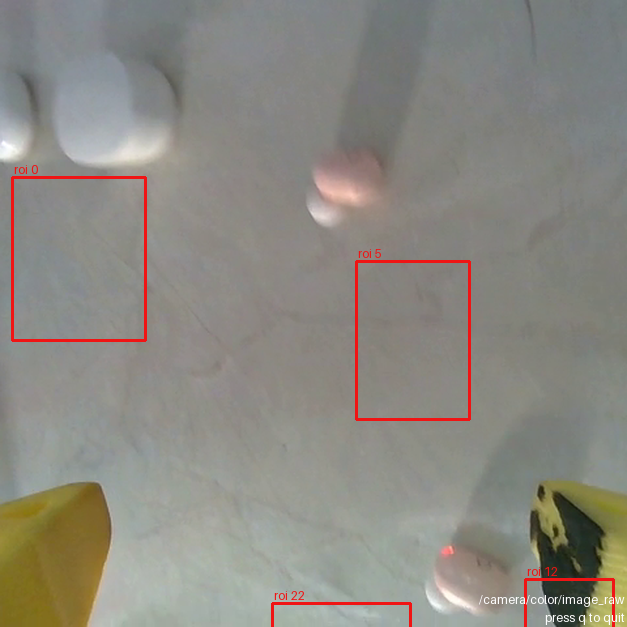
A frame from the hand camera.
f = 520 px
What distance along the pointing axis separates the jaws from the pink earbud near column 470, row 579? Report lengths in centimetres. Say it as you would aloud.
three centimetres
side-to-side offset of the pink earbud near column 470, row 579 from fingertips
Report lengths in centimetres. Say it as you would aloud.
right five centimetres
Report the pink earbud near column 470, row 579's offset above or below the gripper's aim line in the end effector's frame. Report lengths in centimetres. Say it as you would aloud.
down seven centimetres
